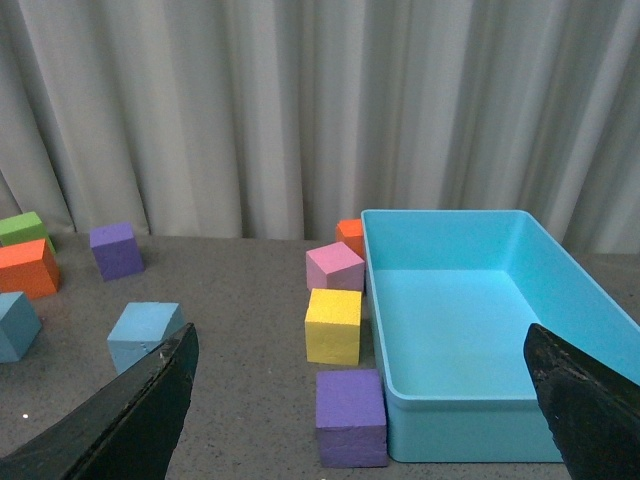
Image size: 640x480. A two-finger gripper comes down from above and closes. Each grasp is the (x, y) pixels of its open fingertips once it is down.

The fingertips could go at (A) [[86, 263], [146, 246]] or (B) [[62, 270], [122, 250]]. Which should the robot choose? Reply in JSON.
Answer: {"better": "A", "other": "finger_hits_object"}

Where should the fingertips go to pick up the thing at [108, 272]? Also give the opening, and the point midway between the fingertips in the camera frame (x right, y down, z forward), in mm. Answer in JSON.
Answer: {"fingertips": [[88, 257], [143, 243]], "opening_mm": 80, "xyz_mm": [-318, 9, 617]}

